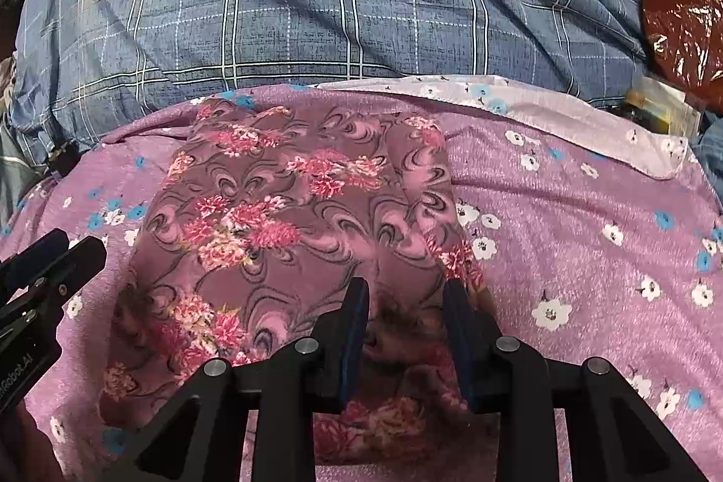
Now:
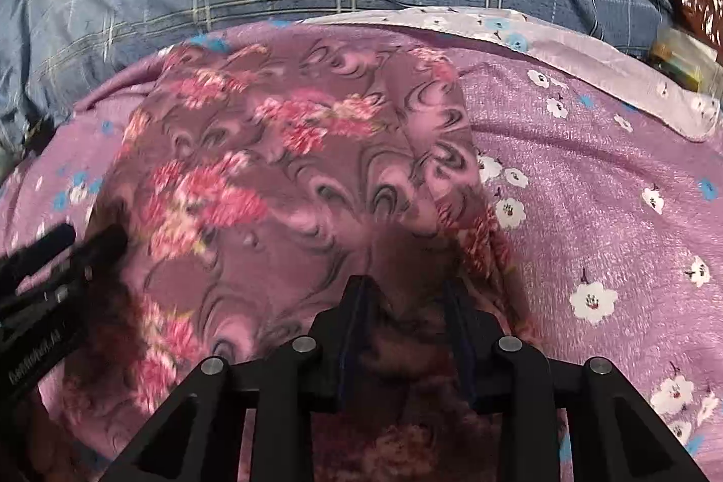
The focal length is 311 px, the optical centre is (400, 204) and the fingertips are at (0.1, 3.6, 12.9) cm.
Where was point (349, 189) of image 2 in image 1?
[361, 222]
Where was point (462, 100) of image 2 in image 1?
[446, 160]
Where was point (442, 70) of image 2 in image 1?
[431, 137]
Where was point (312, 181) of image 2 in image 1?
[334, 217]
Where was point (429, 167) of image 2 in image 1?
[419, 210]
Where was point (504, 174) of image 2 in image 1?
[481, 218]
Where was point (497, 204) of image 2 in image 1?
[474, 242]
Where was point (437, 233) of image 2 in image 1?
[426, 256]
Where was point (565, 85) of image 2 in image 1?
[539, 141]
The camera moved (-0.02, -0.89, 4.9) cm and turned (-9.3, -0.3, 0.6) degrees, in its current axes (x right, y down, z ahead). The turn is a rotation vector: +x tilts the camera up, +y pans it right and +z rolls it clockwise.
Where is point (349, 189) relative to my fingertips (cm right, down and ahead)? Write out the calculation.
In image 1: (361, 222)
Lens distortion: too large to triangulate
Estimated depth: about 12.7 cm
Right of the camera = (x - centre x) * depth / focal length = (349 - 400) * 12.7 / 311 = -2.1 cm
Down from the camera = (y - centre y) * depth / focal length = (189 - 204) * 12.7 / 311 = -0.6 cm
Offset = (right, down, depth) - fingertips = (-2.1, -0.6, 12.7) - (0.1, 3.6, 12.9) = (-2.2, -4.2, -0.2) cm
Is that point where the fingertips would close? no
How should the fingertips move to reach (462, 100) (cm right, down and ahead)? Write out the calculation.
In image 1: (446, 160)
Lens distortion: too large to triangulate
Estimated depth: about 15.4 cm
Right of the camera: about 3.2 cm
Down from the camera: about -5.5 cm
Offset = (right, down, depth) - fingertips = (3.2, -5.5, 15.4) - (0.1, 3.6, 12.9) = (3.1, -9.1, 2.5) cm
Is that point where the fingertips would close? no
